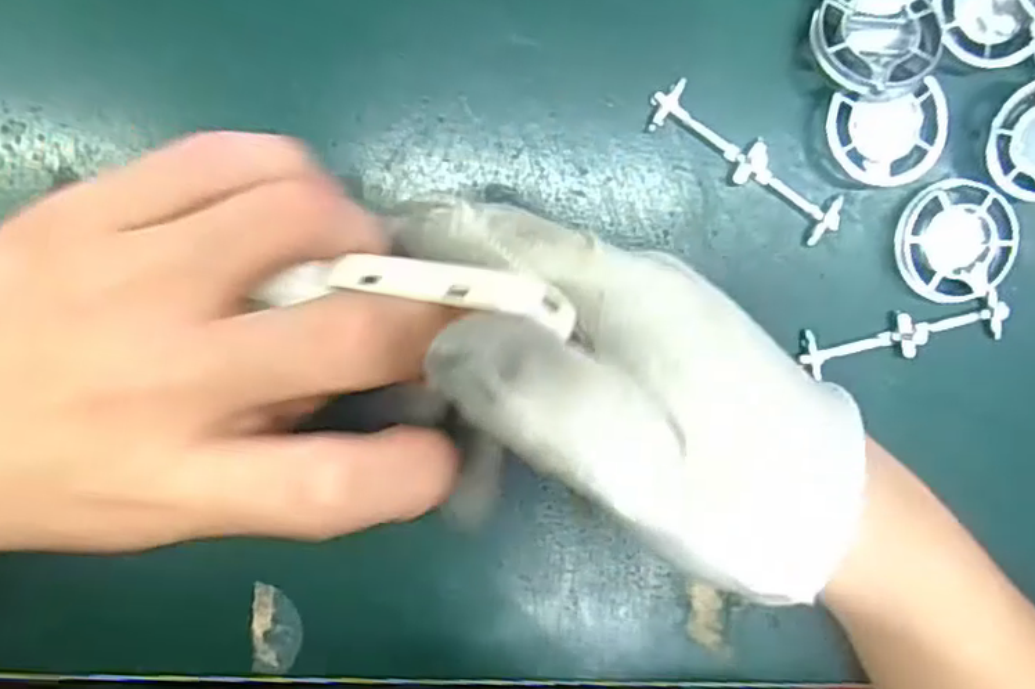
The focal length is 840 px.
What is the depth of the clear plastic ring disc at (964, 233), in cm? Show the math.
Edge pixels: (892, 243), (1020, 243)
Real span ~ 4.2 cm
Span in pixels = 1020 - 892 = 128 px
Distance = focal length * real span / span in pixels = 840 * 4.2 / 128 = 27.6 cm
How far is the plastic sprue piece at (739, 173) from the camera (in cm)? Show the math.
Edge pixels: (653, 93), (838, 230)
Real span ~ 7.3 cm
Span in pixels = sqrt((838 - 653)**2 + (230 - 93)**2) = 230 px
Distance = focal length * real span / span in pixels = 840 * 7.3 / 230 = 26.7 cm
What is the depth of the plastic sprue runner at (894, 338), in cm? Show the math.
Edge pixels: (796, 358), (1010, 311)
Real span ~ 7.3 cm
Span in pixels = sqrt((1010 - 796)**2 + (358 - 311)**2) = 219 px
Distance = focal length * real span / span in pixels = 840 * 7.3 / 219 = 28.0 cm
